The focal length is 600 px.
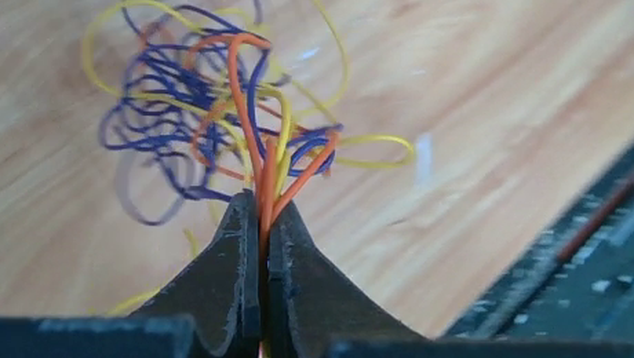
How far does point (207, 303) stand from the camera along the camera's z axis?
3.22 inches

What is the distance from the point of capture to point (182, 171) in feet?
1.032

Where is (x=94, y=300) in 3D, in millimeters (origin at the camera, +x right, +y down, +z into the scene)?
(-114, 62, 300)

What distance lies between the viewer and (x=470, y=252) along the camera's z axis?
1.390ft

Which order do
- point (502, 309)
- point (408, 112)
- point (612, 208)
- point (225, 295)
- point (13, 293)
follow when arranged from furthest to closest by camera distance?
point (612, 208) → point (502, 309) → point (408, 112) → point (13, 293) → point (225, 295)

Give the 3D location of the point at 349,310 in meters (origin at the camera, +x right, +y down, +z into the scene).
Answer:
(0.004, 0.017, 0.082)

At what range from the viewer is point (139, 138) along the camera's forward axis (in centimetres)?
30.1

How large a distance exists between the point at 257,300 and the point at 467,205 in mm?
348

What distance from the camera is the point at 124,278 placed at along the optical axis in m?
0.306

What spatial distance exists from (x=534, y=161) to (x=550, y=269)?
8.7cm

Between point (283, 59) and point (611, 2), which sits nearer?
point (283, 59)

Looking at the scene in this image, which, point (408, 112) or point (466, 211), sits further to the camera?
point (466, 211)

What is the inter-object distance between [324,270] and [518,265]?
384 mm

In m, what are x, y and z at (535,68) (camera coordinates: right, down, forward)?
(0.155, -0.080, 0.435)

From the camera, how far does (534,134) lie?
0.441m

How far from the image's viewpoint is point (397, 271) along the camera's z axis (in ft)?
1.294

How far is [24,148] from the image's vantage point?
0.898 feet

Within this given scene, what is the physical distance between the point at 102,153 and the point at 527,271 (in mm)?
320

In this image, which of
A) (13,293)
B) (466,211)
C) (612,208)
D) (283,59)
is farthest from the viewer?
(612,208)

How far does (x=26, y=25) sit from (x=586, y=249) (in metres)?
0.426

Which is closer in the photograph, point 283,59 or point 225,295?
point 225,295

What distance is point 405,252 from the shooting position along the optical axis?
0.396 meters

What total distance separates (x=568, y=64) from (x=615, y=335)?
0.222 meters
